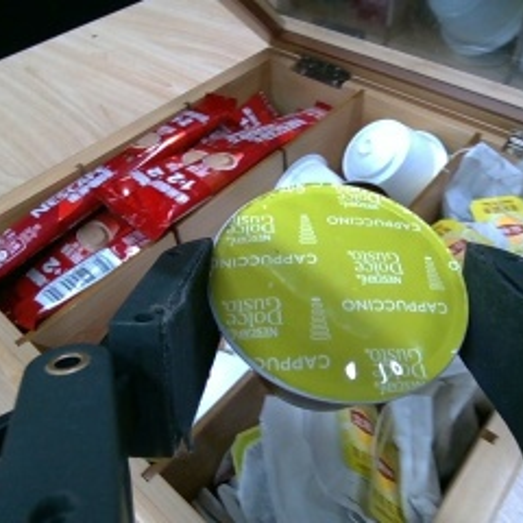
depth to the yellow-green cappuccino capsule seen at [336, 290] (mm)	82
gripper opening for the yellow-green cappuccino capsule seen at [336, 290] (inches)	1.8
